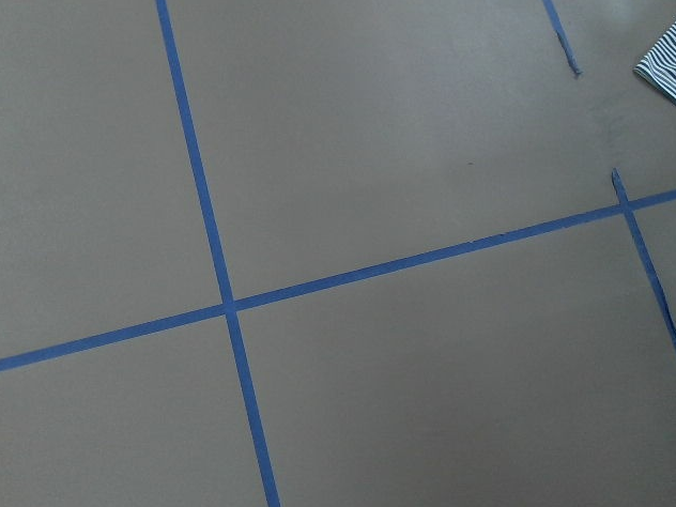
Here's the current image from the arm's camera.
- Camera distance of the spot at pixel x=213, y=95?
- 482 millimeters
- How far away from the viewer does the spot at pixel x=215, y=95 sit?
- 482 millimeters
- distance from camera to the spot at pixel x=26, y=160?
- 453 millimeters
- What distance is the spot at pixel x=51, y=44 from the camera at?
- 478 millimeters
